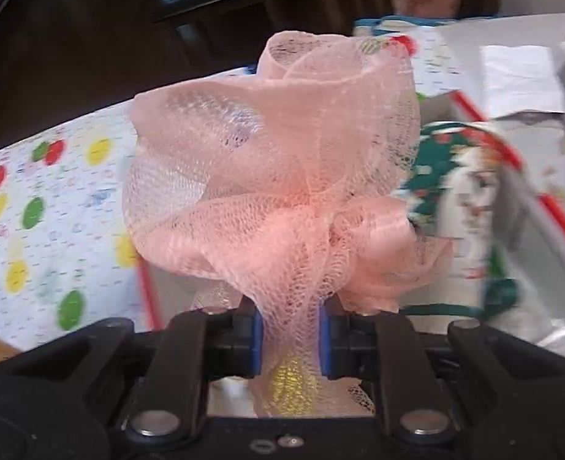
<question>What's the camera depth reading for the spot at pixel (339,265), in metres? Reply in plain English.</question>
<answer>Its depth is about 0.124 metres.</answer>
<question>The spot at pixel (114,57) is how far from the camera, in metres? Reply in plain English.</question>
<answer>I'd say 2.121 metres.</answer>
<question>Estimate the camera's range to the spot at pixel (345,129). [metres] Reply in plain English.</question>
<answer>Close to 0.125 metres.</answer>
<question>How far does the spot at pixel (222,345) lie from the point of view of this shot, in metres? Reply in plain English.</question>
<answer>The depth is 0.095 metres.</answer>
<question>camera to the spot at pixel (26,55) distance pls
[metres] Reply in plain English.</question>
<answer>2.528 metres from the camera.</answer>
<question>Find the depth of the spot at pixel (309,287). [metres] Reply in plain English.</question>
<answer>The depth is 0.122 metres.</answer>
<question>How far is the spot at pixel (366,327) from me, looking through this camera, in metres? Reply in plain English.</question>
<answer>It's about 0.097 metres away.</answer>
